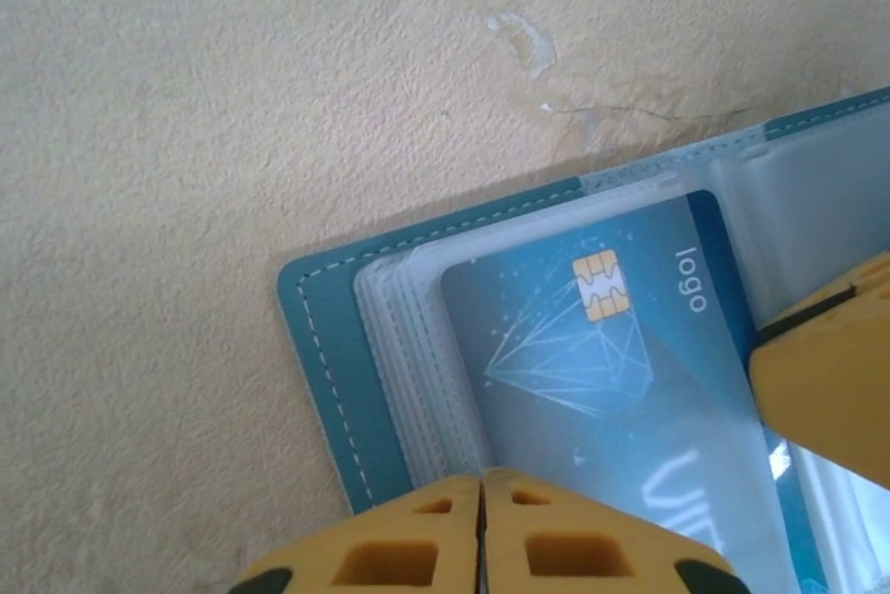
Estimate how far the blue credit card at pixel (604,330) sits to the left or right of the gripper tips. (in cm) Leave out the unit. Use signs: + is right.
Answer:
2.1
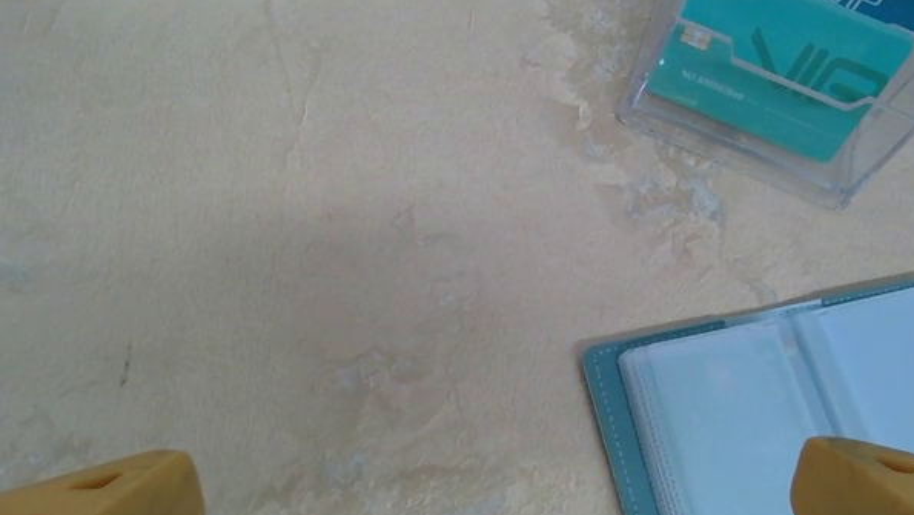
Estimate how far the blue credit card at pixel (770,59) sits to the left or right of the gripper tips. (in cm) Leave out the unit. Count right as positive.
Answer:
11.1
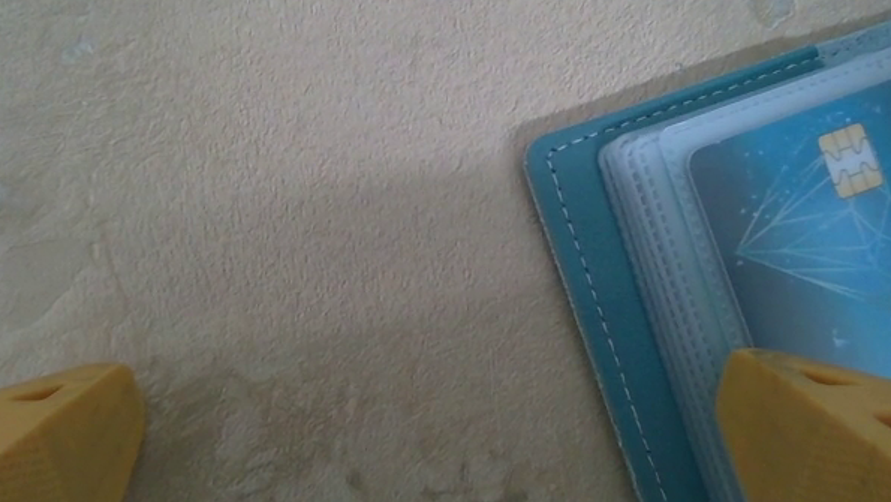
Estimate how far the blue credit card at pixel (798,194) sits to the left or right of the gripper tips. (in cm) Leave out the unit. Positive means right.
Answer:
6.2
